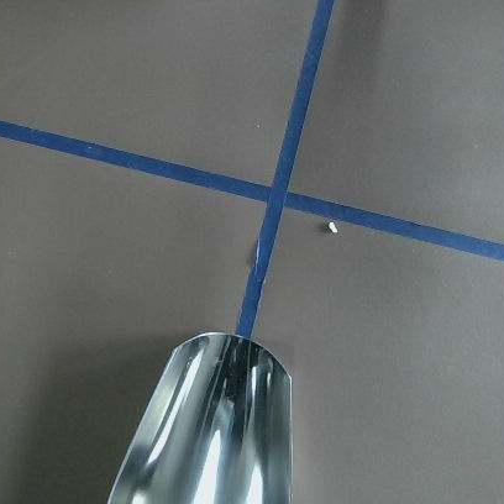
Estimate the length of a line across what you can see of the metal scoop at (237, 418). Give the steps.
True span ≈ 8.6 cm
Edge pixels: (142, 418), (290, 418)
Span in pixels = 290 − 142 = 148 px
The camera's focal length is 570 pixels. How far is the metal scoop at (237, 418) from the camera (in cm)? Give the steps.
Distance from the camera = focal length × true span / span in pixels = 570 × 8.6 / 148 = 33.1 cm
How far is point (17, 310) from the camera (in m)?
0.35
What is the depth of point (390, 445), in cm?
34.1
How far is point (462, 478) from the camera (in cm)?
33.9
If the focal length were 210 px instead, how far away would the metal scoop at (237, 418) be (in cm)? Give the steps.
Distance from the camera = focal length × true span / span in pixels = 210 × 8.6 / 148 = 12.2 cm
